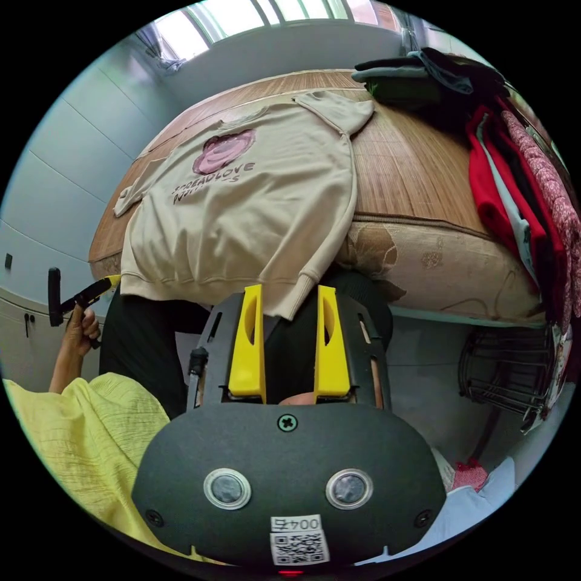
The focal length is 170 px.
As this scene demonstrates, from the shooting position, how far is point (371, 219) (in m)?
0.197

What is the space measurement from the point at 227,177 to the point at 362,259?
295 millimetres

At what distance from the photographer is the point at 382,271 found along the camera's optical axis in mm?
208

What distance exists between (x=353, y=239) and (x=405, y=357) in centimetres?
71.5

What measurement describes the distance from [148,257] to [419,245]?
497 millimetres

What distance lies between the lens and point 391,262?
199 millimetres

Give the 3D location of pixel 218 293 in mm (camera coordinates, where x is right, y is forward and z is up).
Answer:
(-123, 268, 3)

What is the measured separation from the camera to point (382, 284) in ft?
0.733

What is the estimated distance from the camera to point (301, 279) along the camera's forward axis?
19.5 cm

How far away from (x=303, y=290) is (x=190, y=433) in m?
0.168

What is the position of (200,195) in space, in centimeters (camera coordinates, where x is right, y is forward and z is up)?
(-18.1, 27.4, 19.8)

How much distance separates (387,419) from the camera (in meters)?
0.044

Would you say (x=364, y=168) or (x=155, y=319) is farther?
(x=155, y=319)

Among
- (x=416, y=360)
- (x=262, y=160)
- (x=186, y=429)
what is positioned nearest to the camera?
(x=186, y=429)

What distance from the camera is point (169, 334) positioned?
1.047 ft

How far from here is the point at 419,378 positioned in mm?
593

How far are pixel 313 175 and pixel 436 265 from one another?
0.226 meters

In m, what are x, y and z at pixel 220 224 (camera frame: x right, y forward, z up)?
(-0.116, 0.249, 0.116)

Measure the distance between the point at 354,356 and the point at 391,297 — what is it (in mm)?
213

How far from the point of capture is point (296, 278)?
0.215 m

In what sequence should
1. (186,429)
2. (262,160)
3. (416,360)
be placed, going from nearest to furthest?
(186,429), (262,160), (416,360)

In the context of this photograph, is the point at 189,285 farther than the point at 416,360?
No
